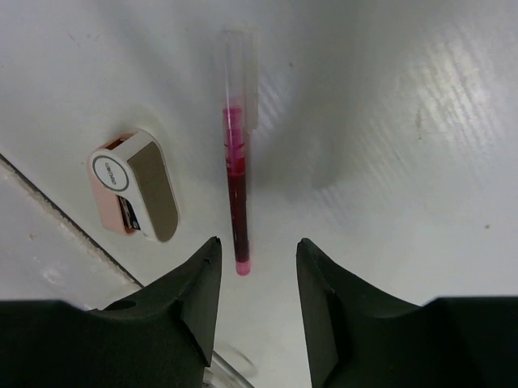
### Which direction, right or left, would a robot push the red pen @ column 235, row 202 to get it to the pink block @ column 133, row 198?
left

### If the fingers spread to 2 centimetres, is the pink block @ column 133, row 198 too wide for them? Return a boolean.
true

